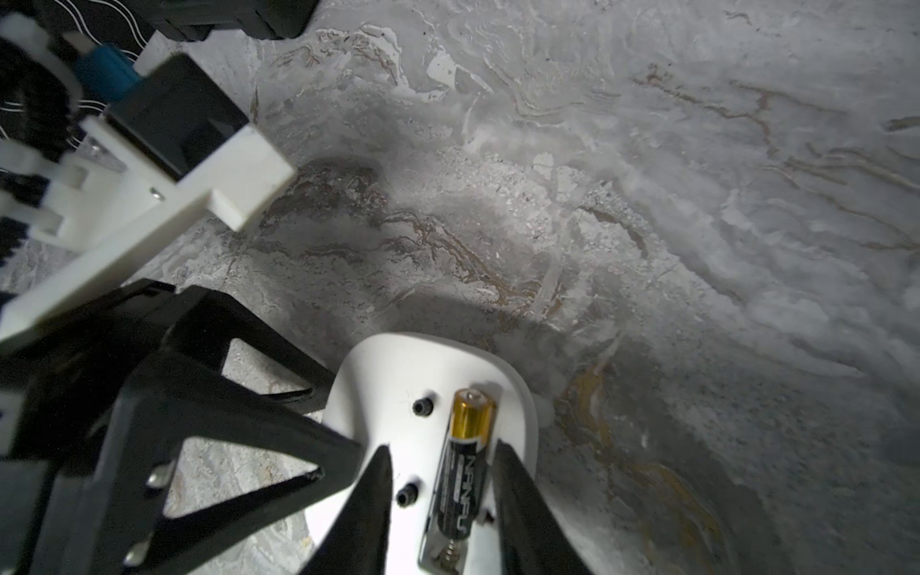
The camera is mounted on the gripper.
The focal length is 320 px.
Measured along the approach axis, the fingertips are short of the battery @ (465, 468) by 0.9 cm.
